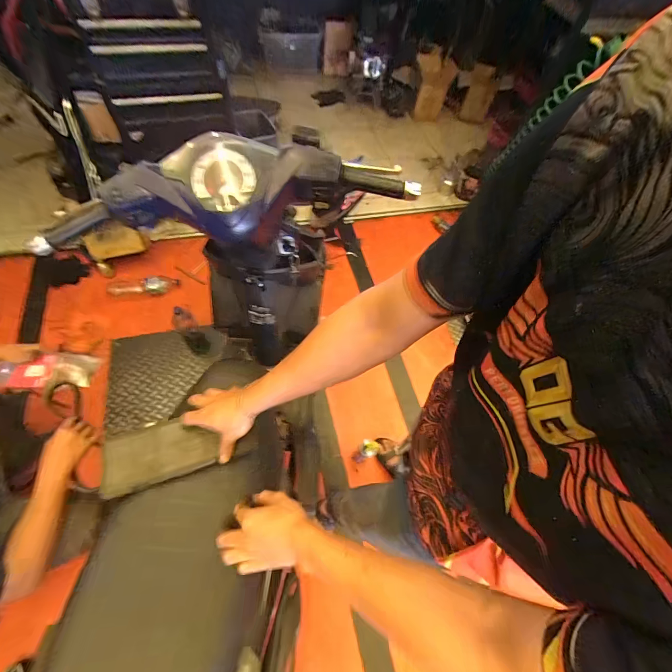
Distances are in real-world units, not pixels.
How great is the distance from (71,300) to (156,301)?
0.379 meters

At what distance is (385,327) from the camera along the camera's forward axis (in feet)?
1.107

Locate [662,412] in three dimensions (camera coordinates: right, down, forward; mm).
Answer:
(165, 39, 160)

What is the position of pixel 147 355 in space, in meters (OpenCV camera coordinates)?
(-0.909, 0.096, 1.522)

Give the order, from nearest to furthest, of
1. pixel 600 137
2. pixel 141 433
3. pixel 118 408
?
pixel 600 137 < pixel 141 433 < pixel 118 408

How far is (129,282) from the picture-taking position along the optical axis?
164.5cm

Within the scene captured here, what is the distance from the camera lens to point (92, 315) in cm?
164.2

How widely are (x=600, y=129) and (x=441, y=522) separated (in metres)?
0.479

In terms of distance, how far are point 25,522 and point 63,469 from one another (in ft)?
0.401

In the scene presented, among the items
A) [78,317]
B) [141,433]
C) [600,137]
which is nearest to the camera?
[600,137]

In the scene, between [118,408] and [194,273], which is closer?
[118,408]

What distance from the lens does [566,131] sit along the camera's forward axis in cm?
18.8

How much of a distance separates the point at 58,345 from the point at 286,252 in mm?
1559

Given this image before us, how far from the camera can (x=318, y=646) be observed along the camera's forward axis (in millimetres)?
1041

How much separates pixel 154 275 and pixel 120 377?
0.562 meters

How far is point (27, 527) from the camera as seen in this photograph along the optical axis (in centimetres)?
73.9

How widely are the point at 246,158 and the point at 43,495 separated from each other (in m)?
0.911

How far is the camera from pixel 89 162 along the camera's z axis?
163.5 cm

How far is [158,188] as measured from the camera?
53.8 centimetres

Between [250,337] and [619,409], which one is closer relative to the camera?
[619,409]

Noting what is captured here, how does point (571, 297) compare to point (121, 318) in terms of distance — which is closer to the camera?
point (571, 297)

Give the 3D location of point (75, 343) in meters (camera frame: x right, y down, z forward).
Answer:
(-1.361, 0.039, 1.650)

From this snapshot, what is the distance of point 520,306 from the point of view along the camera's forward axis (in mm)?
236
